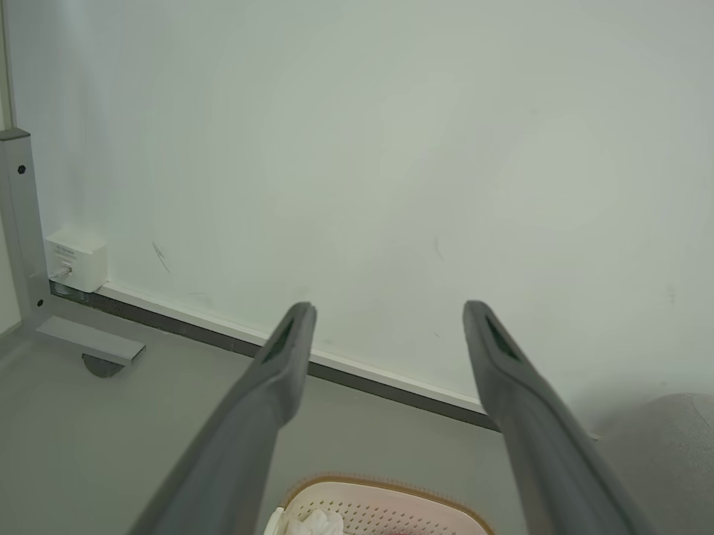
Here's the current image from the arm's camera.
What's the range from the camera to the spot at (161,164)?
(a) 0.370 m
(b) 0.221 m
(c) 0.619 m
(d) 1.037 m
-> c
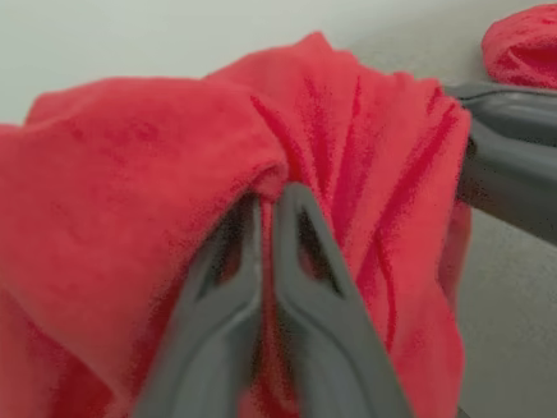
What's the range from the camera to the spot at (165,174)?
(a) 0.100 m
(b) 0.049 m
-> a
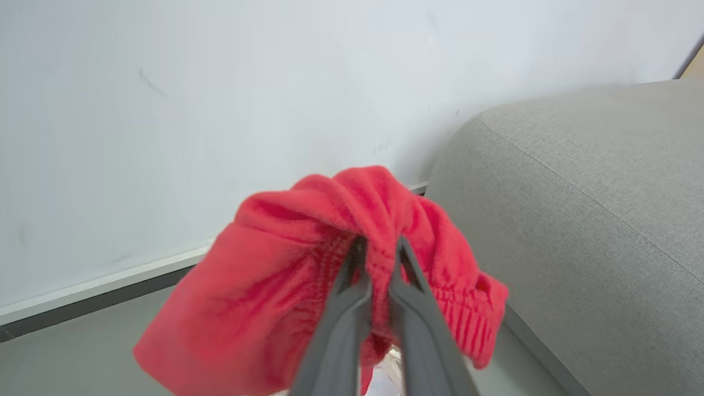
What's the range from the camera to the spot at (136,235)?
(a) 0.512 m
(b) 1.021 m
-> a
